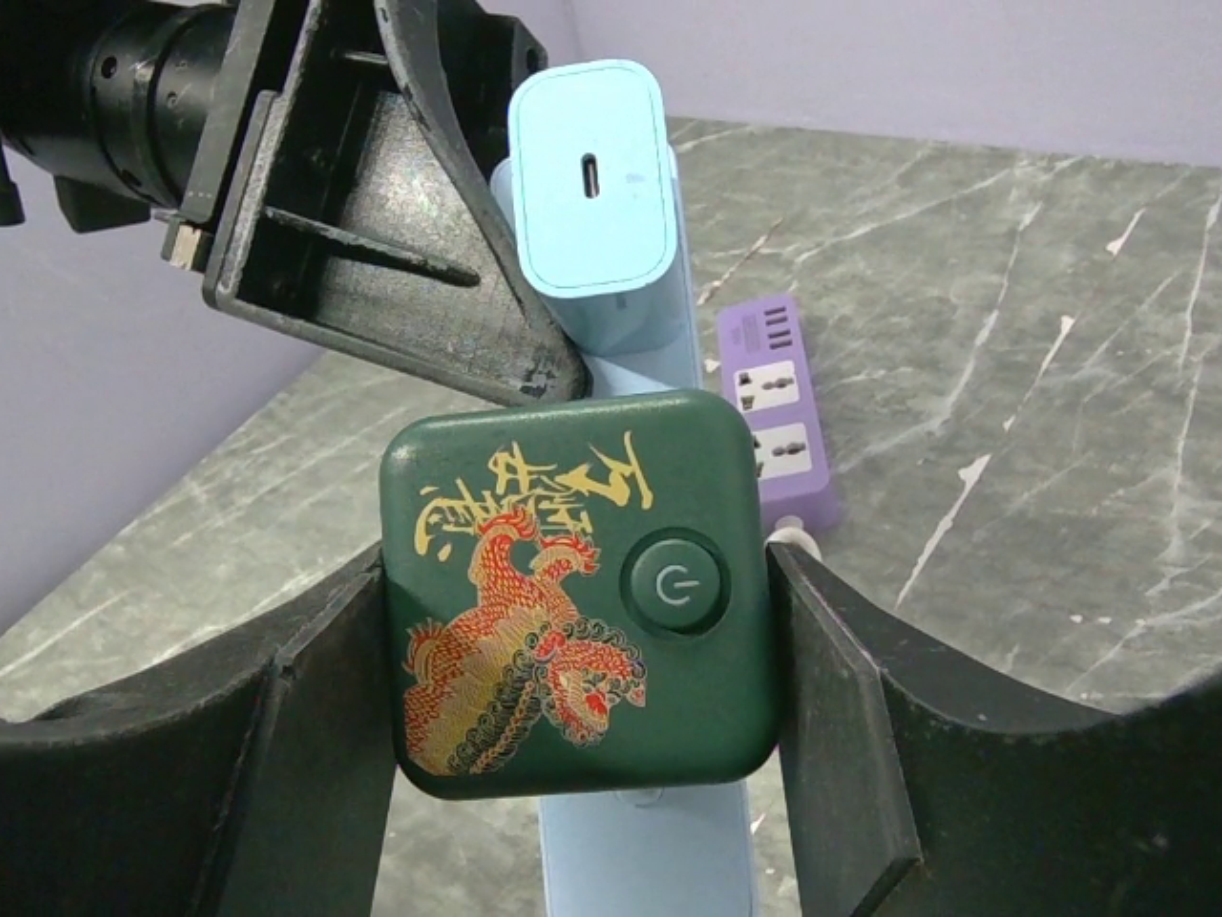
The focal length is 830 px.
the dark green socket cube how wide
roughly 2.1 inches
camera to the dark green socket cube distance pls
Its depth is about 4.6 inches.
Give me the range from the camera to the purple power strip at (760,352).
19.0 inches, roughly.
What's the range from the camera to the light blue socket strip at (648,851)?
Roughly 6.3 inches from the viewpoint.
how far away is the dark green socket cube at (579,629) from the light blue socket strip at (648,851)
Straight line: 2.7 inches.
